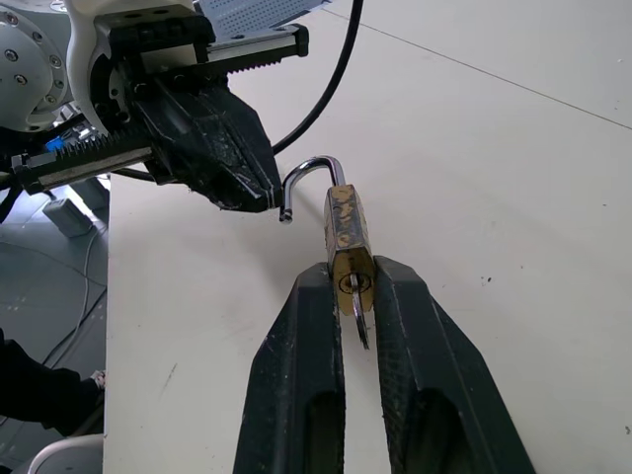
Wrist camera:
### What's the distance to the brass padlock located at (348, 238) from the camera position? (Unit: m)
0.09 metres

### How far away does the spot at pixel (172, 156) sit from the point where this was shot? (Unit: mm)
131 millimetres

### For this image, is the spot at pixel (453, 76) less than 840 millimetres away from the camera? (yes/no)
yes

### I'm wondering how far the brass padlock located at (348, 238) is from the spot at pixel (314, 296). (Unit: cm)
2 centimetres

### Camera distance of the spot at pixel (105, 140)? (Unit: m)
0.14 metres

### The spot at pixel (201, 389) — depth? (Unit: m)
0.21 metres

